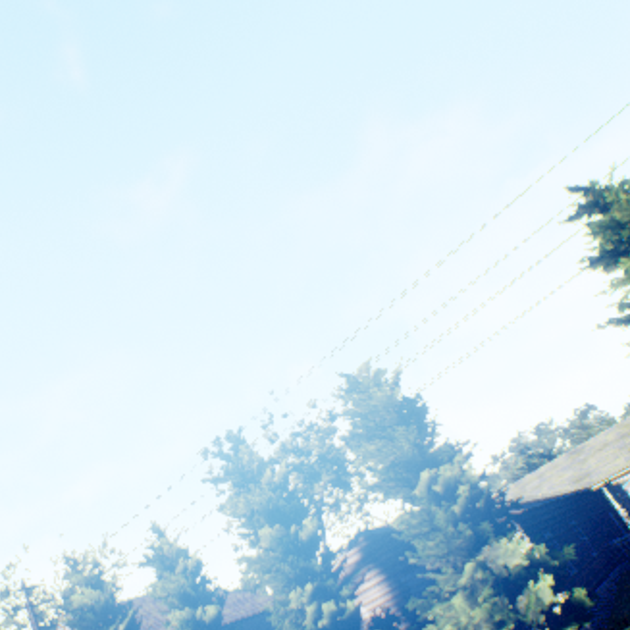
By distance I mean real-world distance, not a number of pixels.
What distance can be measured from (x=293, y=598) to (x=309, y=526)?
95.8 inches

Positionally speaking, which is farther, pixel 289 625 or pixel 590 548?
pixel 590 548

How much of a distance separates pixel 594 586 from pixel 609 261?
12995 mm

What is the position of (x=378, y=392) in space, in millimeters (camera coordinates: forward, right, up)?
(19852, 1839, -2611)

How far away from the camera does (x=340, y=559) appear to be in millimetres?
23790

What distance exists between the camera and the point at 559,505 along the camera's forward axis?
2821cm

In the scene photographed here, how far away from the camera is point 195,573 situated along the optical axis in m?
23.9

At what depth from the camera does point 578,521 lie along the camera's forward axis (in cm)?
2904

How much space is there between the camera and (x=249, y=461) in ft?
75.1

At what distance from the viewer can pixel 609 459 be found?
101 ft

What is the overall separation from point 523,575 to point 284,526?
8136 mm

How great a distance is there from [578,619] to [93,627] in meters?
18.9

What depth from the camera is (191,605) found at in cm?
2297

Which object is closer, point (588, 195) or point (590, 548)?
point (588, 195)

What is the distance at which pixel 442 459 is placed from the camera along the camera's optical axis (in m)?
20.2

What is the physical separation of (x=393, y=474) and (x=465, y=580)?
12.1 feet

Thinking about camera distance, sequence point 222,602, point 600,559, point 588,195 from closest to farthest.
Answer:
point 588,195 → point 222,602 → point 600,559

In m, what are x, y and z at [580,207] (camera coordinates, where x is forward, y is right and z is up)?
(18.95, 6.96, 2.64)

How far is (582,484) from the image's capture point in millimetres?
30130

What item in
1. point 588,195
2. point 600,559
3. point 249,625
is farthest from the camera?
point 249,625

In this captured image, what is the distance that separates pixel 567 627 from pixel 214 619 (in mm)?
12510

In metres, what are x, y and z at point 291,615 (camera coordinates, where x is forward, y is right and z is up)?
(19.64, -0.81, -10.22)
